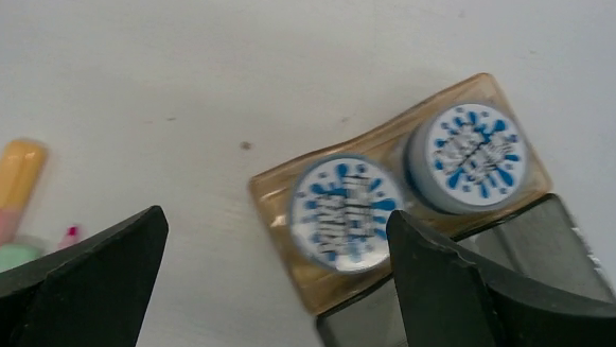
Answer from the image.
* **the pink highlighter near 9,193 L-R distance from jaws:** left 0.174 meters
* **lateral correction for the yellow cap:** left 0.168 meters
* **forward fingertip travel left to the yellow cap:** 0.092 meters
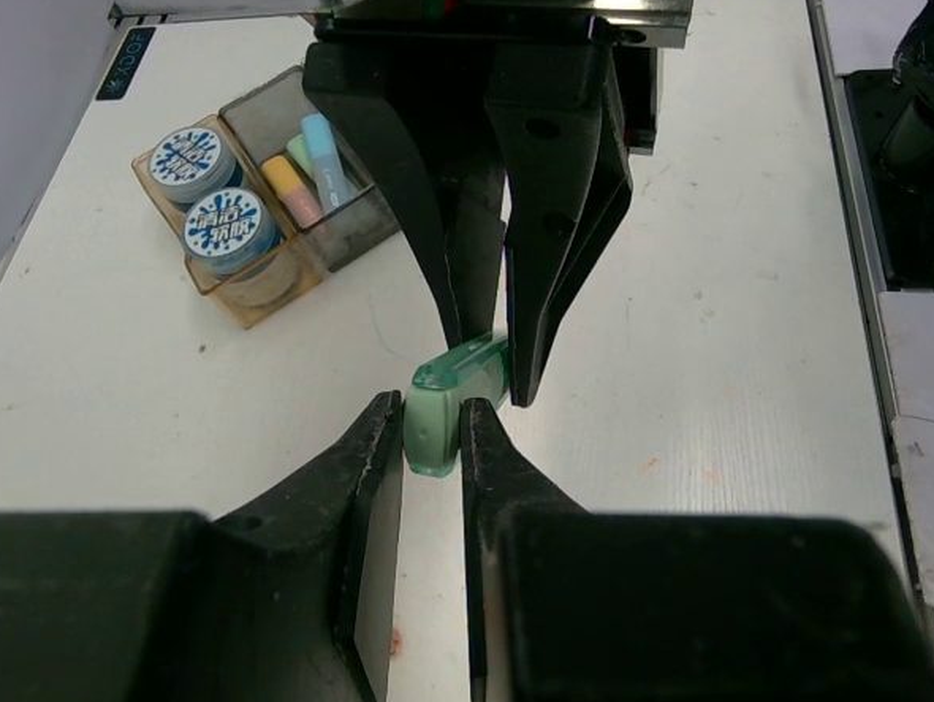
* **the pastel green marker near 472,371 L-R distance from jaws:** right 0.009 meters
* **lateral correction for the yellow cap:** left 0.151 meters
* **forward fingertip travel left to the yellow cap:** 0.366 meters
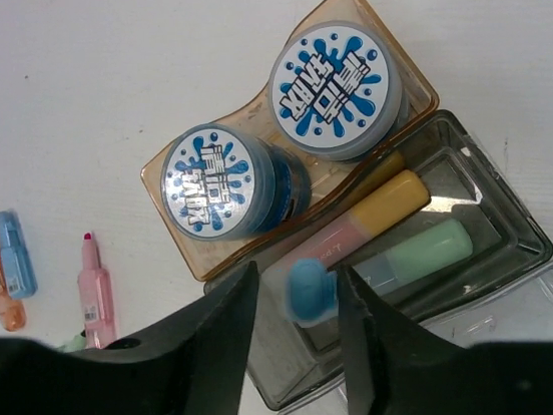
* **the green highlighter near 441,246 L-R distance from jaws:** right 0.076 meters
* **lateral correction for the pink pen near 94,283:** left 0.178 meters
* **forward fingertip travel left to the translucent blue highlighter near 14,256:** 0.126 meters
